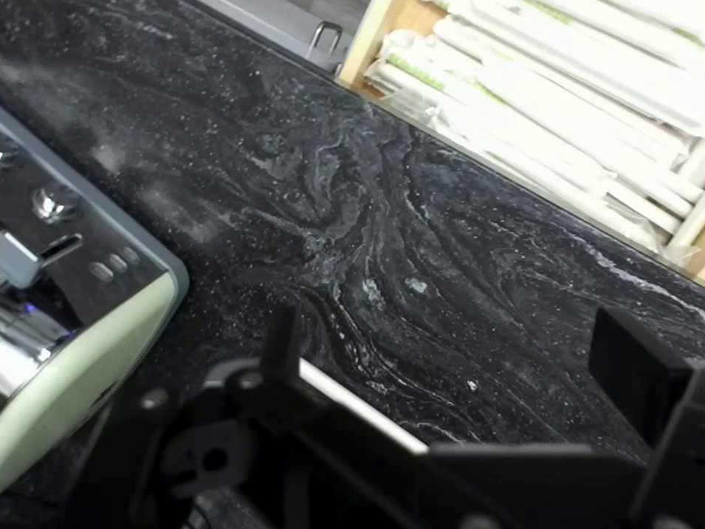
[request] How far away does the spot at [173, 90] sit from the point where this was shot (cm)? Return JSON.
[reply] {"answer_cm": 40.6}
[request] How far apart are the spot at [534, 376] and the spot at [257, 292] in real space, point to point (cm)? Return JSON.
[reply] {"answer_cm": 23.4}
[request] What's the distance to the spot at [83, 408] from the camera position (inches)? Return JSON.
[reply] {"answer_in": 17.7}
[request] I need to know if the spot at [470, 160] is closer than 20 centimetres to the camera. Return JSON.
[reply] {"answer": false}
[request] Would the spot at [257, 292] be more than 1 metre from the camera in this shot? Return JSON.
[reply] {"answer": false}
